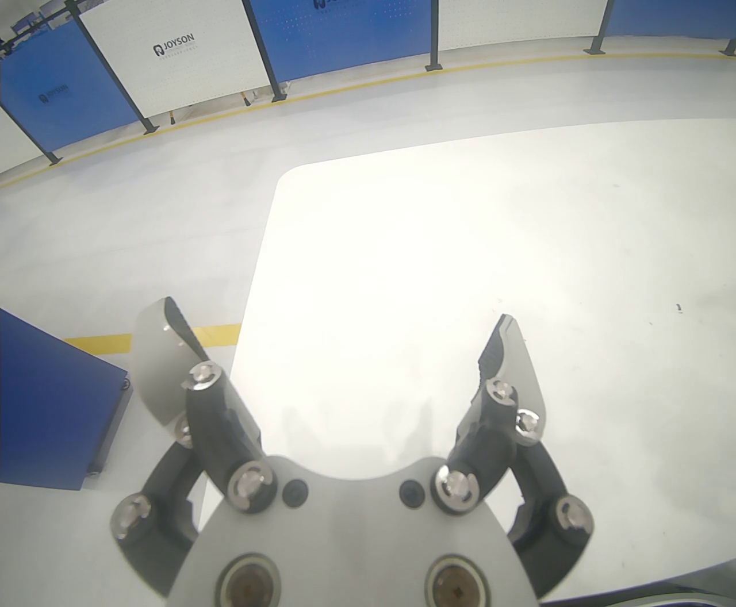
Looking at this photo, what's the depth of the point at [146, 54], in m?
2.277 m
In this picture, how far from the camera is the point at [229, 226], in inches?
63.2 in
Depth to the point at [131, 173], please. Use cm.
231.8 cm
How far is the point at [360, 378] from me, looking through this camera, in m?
0.273 m
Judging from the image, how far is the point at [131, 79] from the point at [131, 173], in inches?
41.2 in
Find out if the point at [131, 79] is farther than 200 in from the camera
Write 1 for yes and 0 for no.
0
